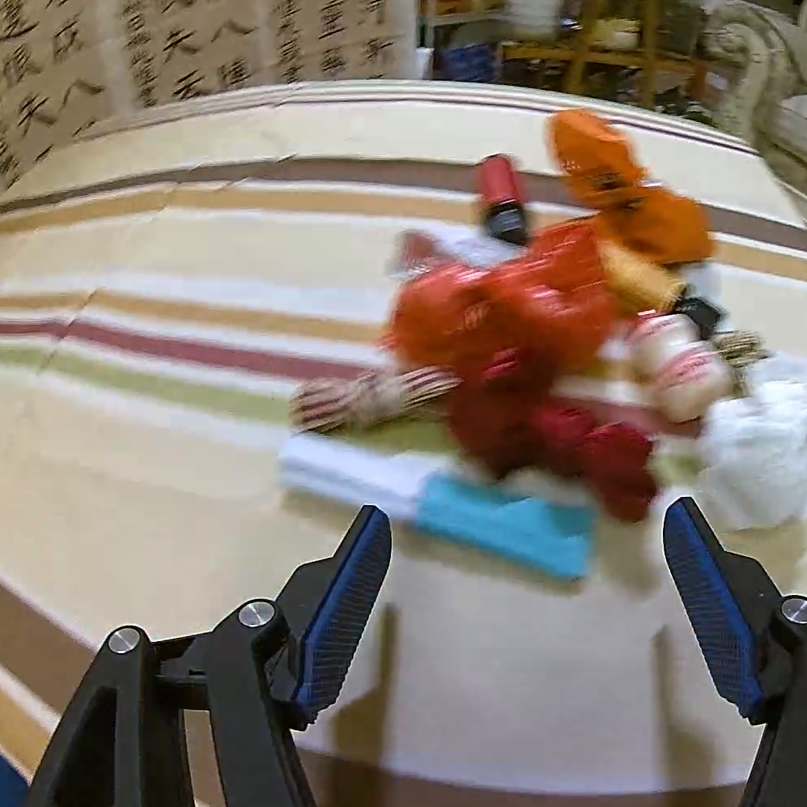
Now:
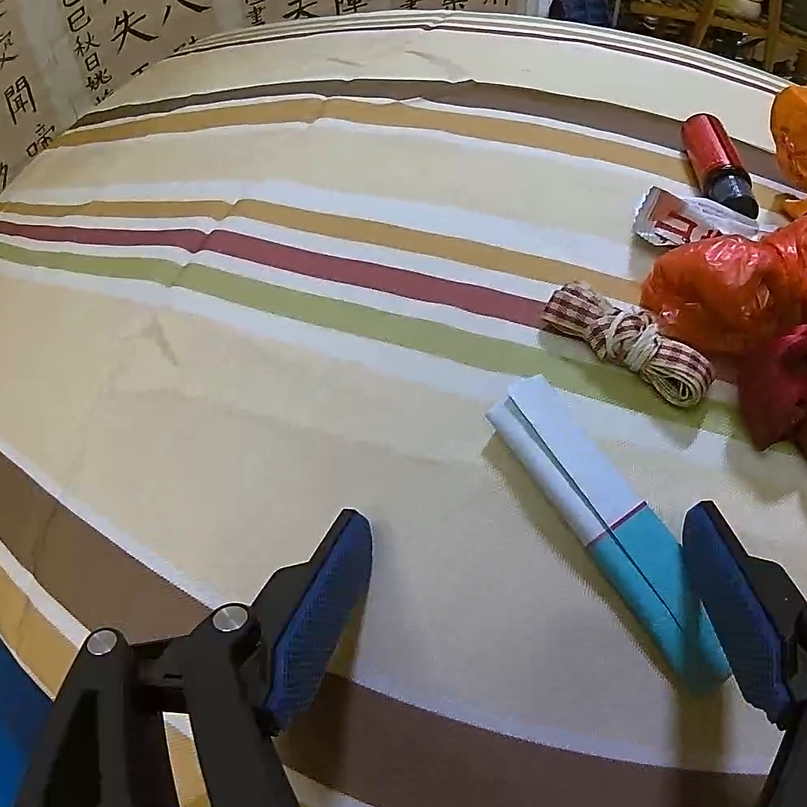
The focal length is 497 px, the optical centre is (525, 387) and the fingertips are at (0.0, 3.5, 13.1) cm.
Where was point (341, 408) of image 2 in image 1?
[156, 461]
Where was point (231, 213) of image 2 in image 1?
[88, 303]
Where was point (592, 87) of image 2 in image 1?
[406, 145]
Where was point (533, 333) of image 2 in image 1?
[304, 383]
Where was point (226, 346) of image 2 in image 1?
[78, 419]
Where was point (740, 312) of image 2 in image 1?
[444, 334]
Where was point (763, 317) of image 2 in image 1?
[483, 336]
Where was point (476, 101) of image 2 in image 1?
[300, 174]
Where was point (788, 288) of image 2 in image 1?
[506, 304]
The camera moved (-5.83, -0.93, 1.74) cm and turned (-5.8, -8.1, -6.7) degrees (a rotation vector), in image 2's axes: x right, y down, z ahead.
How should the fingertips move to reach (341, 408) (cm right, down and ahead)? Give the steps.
Same point in image 1: (156, 461)
Lens distortion: too large to triangulate
Depth ≈ 13.8 cm
Right of the camera ≈ -5.4 cm
Down from the camera ≈ 0.6 cm
From the fingertips = (right, down, depth) − fingertips = (-5.4, 0.6, 13.8) − (0.0, 3.5, 13.1) = (-5.4, -2.9, 0.7) cm
Would the fingertips close on that exact spot? no
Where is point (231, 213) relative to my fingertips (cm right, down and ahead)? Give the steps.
Same point in image 1: (88, 303)
Lens distortion: too large to triangulate
Depth ≈ 18.5 cm
Right of the camera ≈ -13.2 cm
Down from the camera ≈ -7.8 cm
From the fingertips = (right, down, depth) − fingertips = (-13.2, -7.8, 18.5) − (0.0, 3.5, 13.1) = (-13.2, -11.3, 5.4) cm
Would the fingertips close on that exact spot? no
